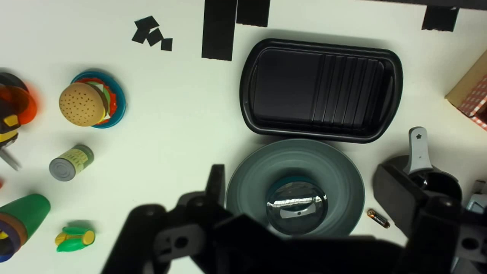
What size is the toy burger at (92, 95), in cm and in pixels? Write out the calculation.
True size ≈ 9.5 cm
Edges: (89, 126), (95, 71)
Size in pixels = sqrt((95 - 89)^2 + (126 - 71)^2) = 55 px
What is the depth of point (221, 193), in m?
0.14
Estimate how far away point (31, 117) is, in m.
0.49
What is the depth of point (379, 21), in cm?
43.8
